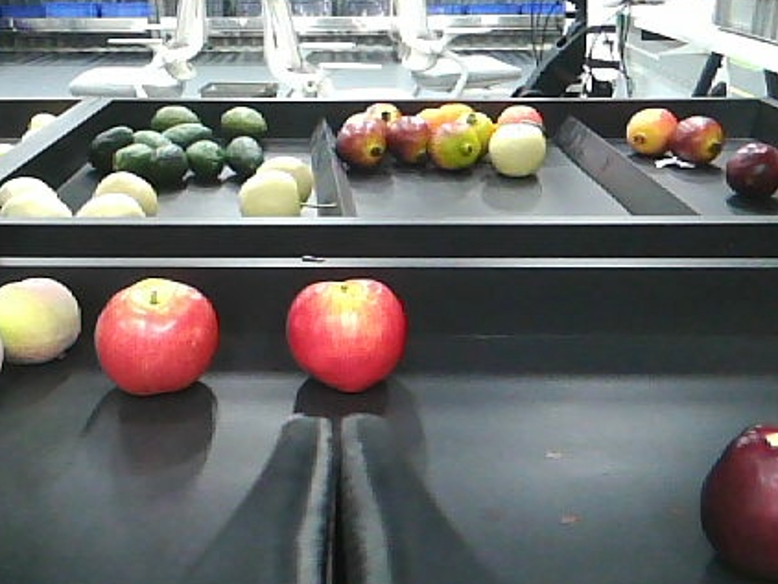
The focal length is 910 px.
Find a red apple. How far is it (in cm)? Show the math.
Pixel: (159, 323)
Endpoints: (94, 337), (218, 337)
Apparent size = 218 - 94 = 124 px
Actual size ~ 9.7 cm
Depth = focal length * actual size / apparent size = 910 * 9.7 / 124 = 71.2 cm
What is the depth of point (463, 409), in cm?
72.8
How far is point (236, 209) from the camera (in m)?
1.224
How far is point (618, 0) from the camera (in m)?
2.215
